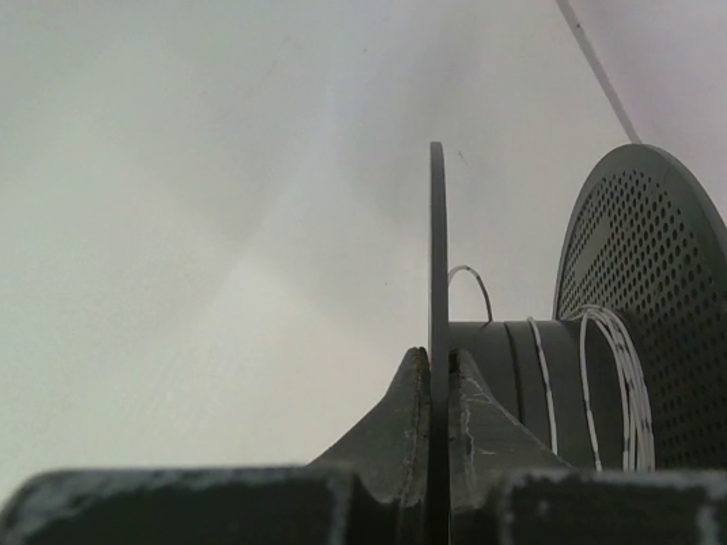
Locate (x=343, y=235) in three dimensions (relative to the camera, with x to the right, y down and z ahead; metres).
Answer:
(-0.012, -0.023, 0.381)

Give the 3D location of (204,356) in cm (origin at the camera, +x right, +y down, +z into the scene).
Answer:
(-8.6, 4.6, 33.4)

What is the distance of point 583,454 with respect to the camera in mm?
147

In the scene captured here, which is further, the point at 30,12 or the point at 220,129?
the point at 220,129

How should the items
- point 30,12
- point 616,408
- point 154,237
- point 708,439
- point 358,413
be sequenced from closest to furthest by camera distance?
point 708,439 → point 616,408 → point 30,12 → point 154,237 → point 358,413

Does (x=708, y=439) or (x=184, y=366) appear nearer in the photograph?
(x=708, y=439)

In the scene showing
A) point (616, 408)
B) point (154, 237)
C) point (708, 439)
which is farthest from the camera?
point (154, 237)

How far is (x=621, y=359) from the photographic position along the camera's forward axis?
157mm

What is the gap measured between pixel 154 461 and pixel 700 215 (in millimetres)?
293

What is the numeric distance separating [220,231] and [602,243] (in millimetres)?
215

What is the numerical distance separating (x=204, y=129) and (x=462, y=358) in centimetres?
23.5

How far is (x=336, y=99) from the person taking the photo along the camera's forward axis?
1.207 feet

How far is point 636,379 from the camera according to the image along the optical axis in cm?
15.1

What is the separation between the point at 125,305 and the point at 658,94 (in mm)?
502

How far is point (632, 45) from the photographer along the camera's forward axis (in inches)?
20.01

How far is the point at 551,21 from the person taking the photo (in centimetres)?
48.5

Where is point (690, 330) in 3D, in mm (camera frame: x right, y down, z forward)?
(77, 14, 128)

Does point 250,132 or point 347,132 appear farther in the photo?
point 347,132

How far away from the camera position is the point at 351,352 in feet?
1.288

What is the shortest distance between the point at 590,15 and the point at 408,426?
1.722 feet

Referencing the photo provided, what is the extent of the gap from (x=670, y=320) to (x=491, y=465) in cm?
8.7

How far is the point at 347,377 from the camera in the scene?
39.2 centimetres

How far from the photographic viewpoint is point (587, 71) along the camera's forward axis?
522 millimetres
